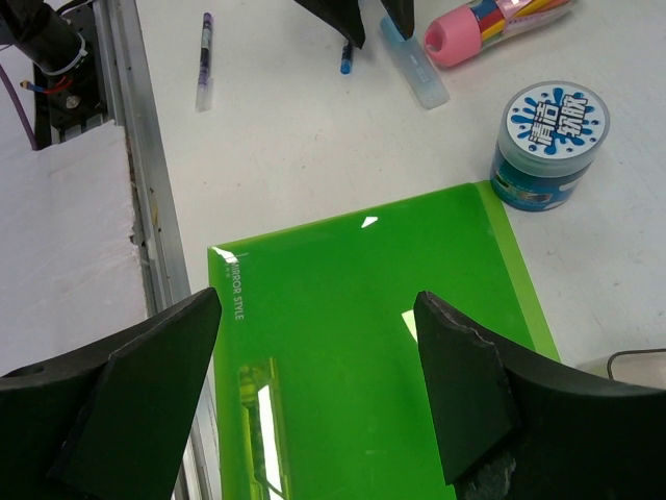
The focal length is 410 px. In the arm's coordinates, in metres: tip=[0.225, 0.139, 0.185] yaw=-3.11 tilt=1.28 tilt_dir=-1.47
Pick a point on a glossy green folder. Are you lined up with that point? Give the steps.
Glossy green folder: pixel (364, 365)
Where the gripper would land if it went straight down: (373, 362)
Error right in the image ~ -0.006 m
Error up in the image ~ -0.002 m
Image right, in the arm's axes = (cos(yaw), sin(yaw)) = (cos(-3.11), sin(-3.11)) = (-1.000, -0.032)
Image up, in the arm's axes = (-sin(yaw), cos(yaw)) = (0.032, -1.000)
Move = error right * image right + error up * image up = -0.006 * (-1.000, -0.032) + (-0.002) * (0.032, -1.000) = (0.006, 0.002) m
New position = tip + move = (0.225, 0.139) + (0.006, 0.002) = (0.231, 0.141) m
Length of the move = sqrt(0.006**2 + 0.002**2) = 0.006 m
Lined up (within 0.02 m)? 0.006 < 0.02, so yes
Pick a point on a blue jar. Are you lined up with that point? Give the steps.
Blue jar: pixel (551, 146)
Where the gripper would land if it went straight down: (373, 362)
Error right in the image ~ 0.125 m
Error up in the image ~ 0.120 m
Image right, in the arm's axes = (cos(yaw), sin(yaw)) = (cos(-3.11), sin(-3.11)) = (-1.000, -0.032)
Image up, in the arm's axes = (-sin(yaw), cos(yaw)) = (0.032, -1.000)
Move = error right * image right + error up * image up = 0.125 * (-1.000, -0.032) + 0.120 * (0.032, -1.000) = (-0.121, -0.124) m
New position = tip + move = (0.225, 0.139) + (-0.121, -0.124) = (0.104, 0.015) m
Length of the move = sqrt((-0.121)**2 + (-0.124)**2) = 0.173 m
Lined up (within 0.02 m)? 0.173 >= 0.02, so no
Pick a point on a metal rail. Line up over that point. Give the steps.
Metal rail: pixel (147, 188)
Where the gripper would land if it went straight down: (373, 362)
Error right in the image ~ -0.235 m
Error up in the image ~ 0.186 m
Image right, in the arm's axes = (cos(yaw), sin(yaw)) = (cos(-3.11), sin(-3.11)) = (-1.000, -0.032)
Image up, in the arm's axes = (-sin(yaw), cos(yaw)) = (0.032, -1.000)
Move = error right * image right + error up * image up = -0.235 * (-1.000, -0.032) + 0.186 * (0.032, -1.000) = (0.241, -0.178) m
New position = tip + move = (0.225, 0.139) + (0.241, -0.178) = (0.466, -0.039) m
Length of the move = sqrt(0.241**2 + (-0.178)**2) = 0.300 m
Lined up before the move (within 0.02 m)? 0.300 >= 0.02, so no
